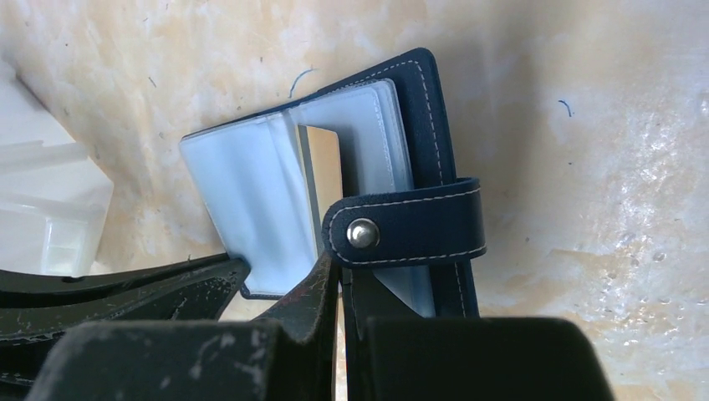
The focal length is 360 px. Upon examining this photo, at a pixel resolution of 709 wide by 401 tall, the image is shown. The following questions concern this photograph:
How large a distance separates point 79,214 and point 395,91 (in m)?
0.21

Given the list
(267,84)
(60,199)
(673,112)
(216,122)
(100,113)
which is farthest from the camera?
(100,113)

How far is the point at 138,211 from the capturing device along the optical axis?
25.6cm

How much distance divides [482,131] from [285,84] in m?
0.09

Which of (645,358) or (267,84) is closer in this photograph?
(645,358)

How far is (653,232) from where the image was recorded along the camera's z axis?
0.12 m

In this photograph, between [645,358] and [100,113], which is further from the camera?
[100,113]

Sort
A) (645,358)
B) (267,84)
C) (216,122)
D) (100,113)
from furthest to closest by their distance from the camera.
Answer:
(100,113), (216,122), (267,84), (645,358)

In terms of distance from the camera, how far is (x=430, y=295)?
0.431 feet

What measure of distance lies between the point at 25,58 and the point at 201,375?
0.35 metres

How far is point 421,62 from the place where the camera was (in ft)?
0.39

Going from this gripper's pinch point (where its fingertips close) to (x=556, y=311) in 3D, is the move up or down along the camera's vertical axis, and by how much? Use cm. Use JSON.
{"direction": "down", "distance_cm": 2.2}

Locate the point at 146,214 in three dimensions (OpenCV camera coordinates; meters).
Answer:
(-0.146, 0.008, 0.252)

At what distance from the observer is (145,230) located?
0.26 m

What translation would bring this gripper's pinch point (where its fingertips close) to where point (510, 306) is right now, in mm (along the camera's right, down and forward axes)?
(69, 22, 0)

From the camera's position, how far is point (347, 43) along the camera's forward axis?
0.483ft

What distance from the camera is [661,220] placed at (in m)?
0.12

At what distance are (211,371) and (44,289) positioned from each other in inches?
7.13

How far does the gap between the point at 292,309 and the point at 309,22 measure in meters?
0.12

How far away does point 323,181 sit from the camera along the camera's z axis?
145 mm

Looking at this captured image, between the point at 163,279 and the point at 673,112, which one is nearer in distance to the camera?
the point at 673,112

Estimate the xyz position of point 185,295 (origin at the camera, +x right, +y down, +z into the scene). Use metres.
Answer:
(-0.086, 0.047, 0.183)

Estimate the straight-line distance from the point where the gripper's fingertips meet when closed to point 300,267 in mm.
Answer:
50

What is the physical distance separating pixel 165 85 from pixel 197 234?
9.2 cm

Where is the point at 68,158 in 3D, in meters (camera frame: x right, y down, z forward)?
(-0.198, -0.031, 0.247)

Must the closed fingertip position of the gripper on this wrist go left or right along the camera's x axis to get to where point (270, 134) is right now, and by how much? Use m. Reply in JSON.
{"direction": "left", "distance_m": 0.034}

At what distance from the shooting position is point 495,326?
0.111 ft
